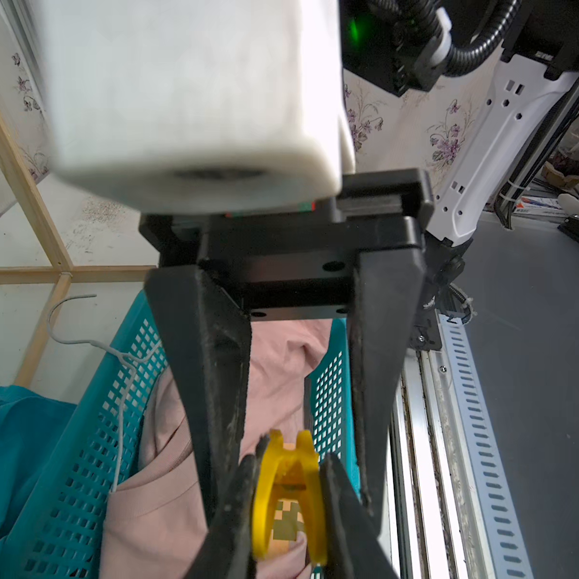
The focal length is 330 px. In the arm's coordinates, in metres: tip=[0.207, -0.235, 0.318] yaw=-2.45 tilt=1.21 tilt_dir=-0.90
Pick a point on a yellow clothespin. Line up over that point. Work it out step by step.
Yellow clothespin: at (289, 471)
Where the gripper would land: (291, 473)
Offset right in the image ≈ 0.000 m
Offset up in the image ≈ 0.001 m
Image right, in the arm's axes = (cos(yaw), sin(yaw)) = (cos(-2.45), sin(-2.45)) = (-0.770, -0.638)
Image up, in the arm's axes = (-sin(yaw), cos(yaw)) = (0.638, -0.770)
Move = offset right · image right + offset up · image up = 0.000 · (-0.770, -0.638) + 0.001 · (0.638, -0.770) = (0.001, -0.001) m
New position = tip + move = (0.207, -0.235) + (0.001, -0.001) = (0.208, -0.236) m
Length of the move = √(0.001² + (-0.001)²) = 0.001 m
Already lined up (within 0.02 m)? 0.001 < 0.02, so yes
